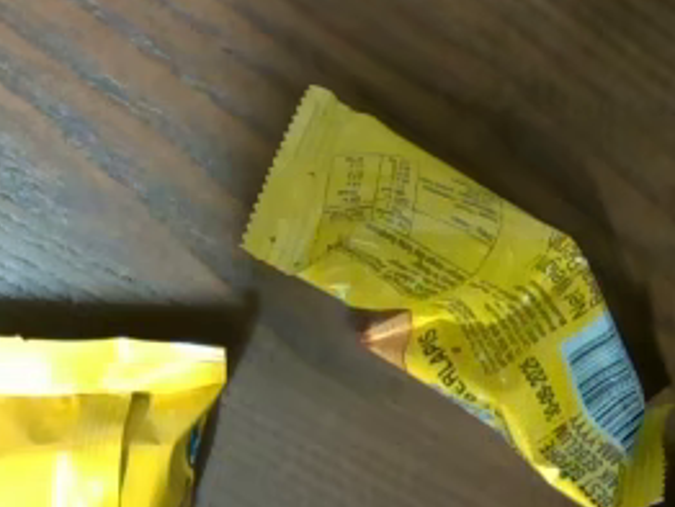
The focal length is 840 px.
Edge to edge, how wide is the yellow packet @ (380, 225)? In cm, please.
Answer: 4.2 centimeters.
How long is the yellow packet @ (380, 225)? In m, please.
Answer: 0.102 meters.
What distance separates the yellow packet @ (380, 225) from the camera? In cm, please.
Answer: 16.0 centimeters.
